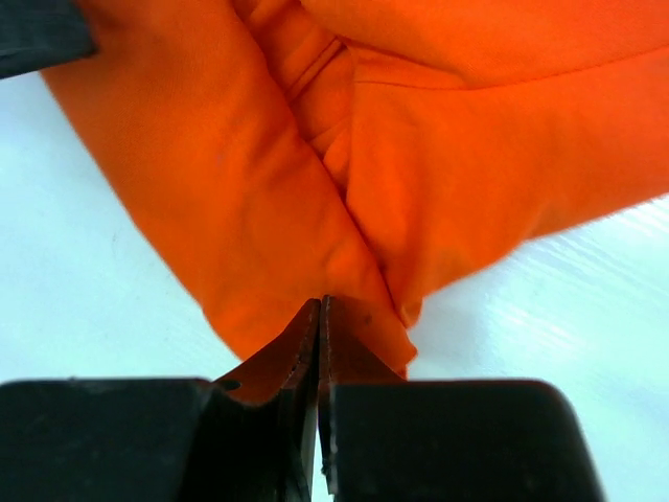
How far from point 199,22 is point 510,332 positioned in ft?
0.517

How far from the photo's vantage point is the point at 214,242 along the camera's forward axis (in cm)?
14.5

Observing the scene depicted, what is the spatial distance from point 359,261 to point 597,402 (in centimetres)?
11.1

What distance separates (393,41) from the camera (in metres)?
0.127

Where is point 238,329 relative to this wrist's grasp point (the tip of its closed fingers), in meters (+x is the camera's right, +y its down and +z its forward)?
(-0.029, 0.009, 0.001)

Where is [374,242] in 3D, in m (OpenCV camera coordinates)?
(0.015, -0.003, 0.145)

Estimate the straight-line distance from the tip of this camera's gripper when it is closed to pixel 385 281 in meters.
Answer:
0.026

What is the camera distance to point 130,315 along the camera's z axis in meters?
0.201

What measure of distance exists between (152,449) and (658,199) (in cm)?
16.8

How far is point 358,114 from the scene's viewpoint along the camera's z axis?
0.141 meters

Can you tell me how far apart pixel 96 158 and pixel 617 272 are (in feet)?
0.641

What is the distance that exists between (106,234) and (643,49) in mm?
216

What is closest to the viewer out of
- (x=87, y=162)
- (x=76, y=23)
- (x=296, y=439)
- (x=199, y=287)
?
(x=296, y=439)

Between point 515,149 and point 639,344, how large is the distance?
0.091 meters

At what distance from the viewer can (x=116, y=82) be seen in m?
0.141

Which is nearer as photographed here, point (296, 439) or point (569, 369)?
point (296, 439)

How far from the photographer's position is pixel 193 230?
0.484 ft

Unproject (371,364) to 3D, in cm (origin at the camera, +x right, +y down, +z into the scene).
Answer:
(0.8, 2.3, 8.5)

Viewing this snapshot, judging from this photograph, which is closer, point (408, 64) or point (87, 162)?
point (408, 64)

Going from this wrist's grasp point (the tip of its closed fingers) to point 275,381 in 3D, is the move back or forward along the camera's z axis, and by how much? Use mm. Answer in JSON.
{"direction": "back", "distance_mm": 73}

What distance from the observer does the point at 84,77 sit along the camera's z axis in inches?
5.67

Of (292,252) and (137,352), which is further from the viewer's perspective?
(137,352)

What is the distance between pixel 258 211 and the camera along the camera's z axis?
0.458ft

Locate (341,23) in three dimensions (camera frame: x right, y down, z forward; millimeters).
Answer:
(3, -73, 130)

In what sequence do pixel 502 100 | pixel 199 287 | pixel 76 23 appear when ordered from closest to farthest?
pixel 76 23 → pixel 502 100 → pixel 199 287

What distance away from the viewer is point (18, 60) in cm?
9.5

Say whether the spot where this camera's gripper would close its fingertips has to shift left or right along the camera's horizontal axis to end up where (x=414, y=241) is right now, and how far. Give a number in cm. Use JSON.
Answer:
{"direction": "right", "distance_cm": 3.3}
